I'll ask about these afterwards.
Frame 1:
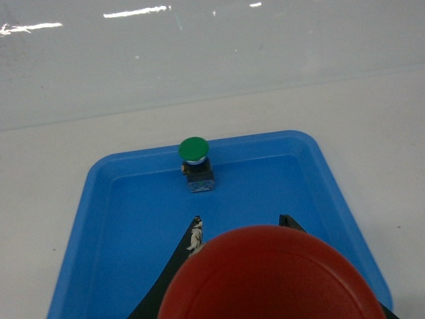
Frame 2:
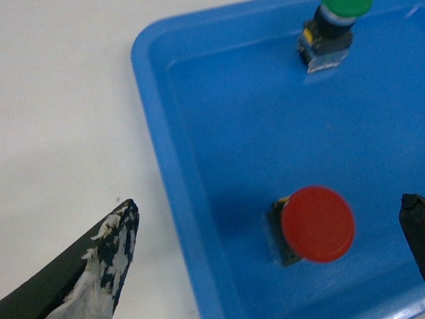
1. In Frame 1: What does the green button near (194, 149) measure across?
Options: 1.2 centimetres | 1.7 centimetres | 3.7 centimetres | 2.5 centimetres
3.7 centimetres
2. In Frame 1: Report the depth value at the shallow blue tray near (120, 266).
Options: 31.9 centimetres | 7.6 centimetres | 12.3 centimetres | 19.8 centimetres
31.9 centimetres
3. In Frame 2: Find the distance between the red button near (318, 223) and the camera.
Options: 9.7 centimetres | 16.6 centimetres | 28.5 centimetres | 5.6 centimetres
16.6 centimetres
